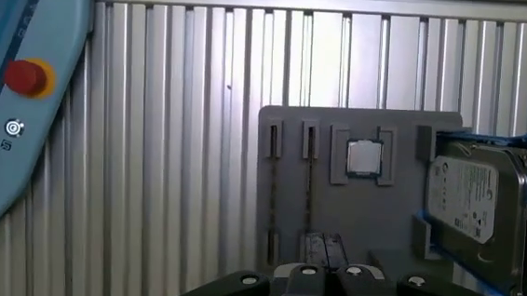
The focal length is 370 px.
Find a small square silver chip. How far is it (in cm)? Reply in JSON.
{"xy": [362, 156], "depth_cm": 36.0}
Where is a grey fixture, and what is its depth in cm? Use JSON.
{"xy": [360, 218], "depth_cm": 37.6}
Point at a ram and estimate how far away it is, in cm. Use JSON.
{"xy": [309, 186], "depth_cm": 36.9}
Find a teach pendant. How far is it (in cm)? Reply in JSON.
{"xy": [30, 56], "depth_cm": 33.5}
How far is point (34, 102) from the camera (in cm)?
33.8
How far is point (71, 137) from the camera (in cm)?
37.6
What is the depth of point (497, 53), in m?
0.380
